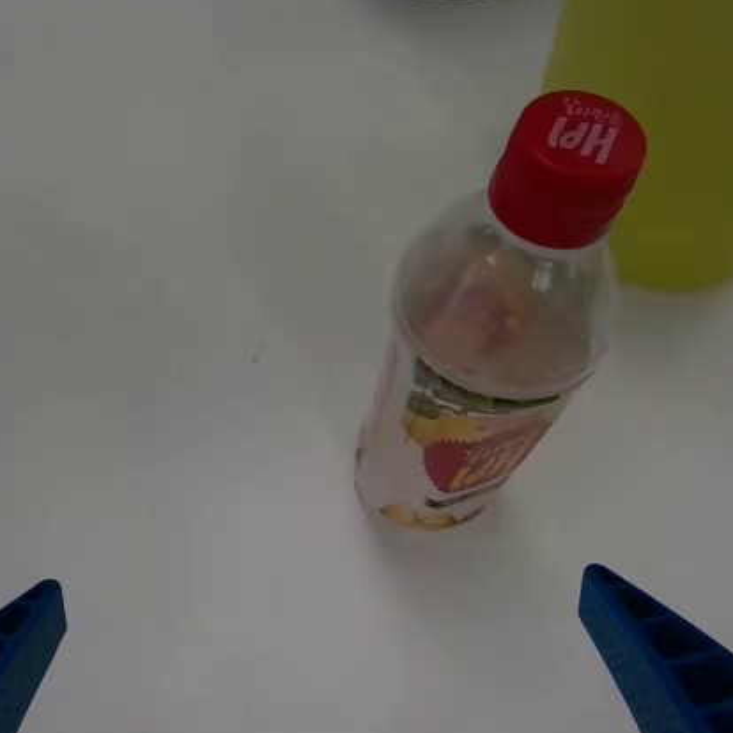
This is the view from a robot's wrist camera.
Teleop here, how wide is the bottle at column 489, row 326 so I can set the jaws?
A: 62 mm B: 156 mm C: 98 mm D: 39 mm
A
